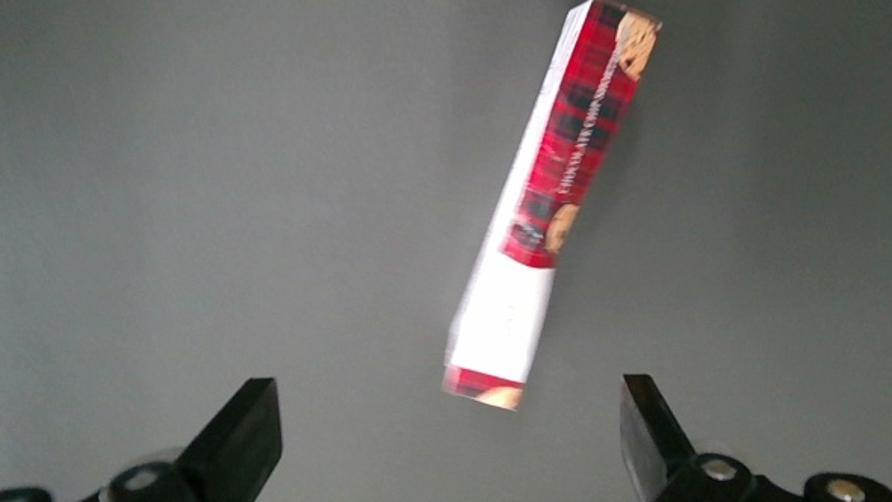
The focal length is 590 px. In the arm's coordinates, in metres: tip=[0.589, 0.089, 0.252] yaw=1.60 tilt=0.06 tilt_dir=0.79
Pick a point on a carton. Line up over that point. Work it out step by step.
Carton: pixel (555, 206)
Going straight down, the gripper lands at: (452, 190)
Offset right in the image ≈ 0.056 m
Offset up in the image ≈ 0.010 m, ignoring height (the point only appears below the landing spot because of the viewpoint)
Image right, in the arm's axes = (cos(yaw), sin(yaw)) = (cos(1.60), sin(1.60)) = (-0.029, 1.000)
Image up, in the arm's axes = (-sin(yaw), cos(yaw)) = (-1.000, -0.029)
Move = offset right × image right + offset up × image up = 0.056 × (-0.029, 1.000) + 0.010 × (-1.000, -0.029) = (-0.012, 0.056) m
Goal = tip + move = (0.589, 0.089) + (-0.012, 0.056) = (0.577, 0.145) m
Length of the move = √((-0.012)² + 0.056²) = 0.057 m
Already lined up (within 0.02 m)? 0.057 ≥ 0.02, so no
